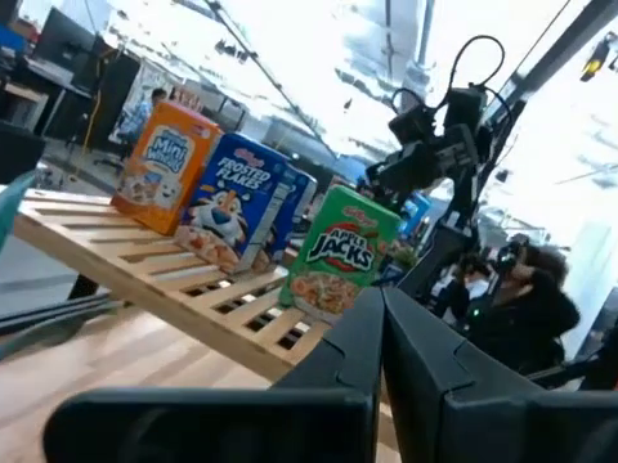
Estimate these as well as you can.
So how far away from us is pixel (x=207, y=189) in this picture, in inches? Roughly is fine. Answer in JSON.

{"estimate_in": 17}

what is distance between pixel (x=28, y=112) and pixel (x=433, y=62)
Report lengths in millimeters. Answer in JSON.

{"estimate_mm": 3947}

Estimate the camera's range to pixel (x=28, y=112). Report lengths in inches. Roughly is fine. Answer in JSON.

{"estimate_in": 148}

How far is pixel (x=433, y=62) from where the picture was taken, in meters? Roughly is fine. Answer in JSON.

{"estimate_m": 4.55}

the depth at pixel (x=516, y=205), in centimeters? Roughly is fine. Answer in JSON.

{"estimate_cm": 463}

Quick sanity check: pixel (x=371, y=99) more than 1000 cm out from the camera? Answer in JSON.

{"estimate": false}

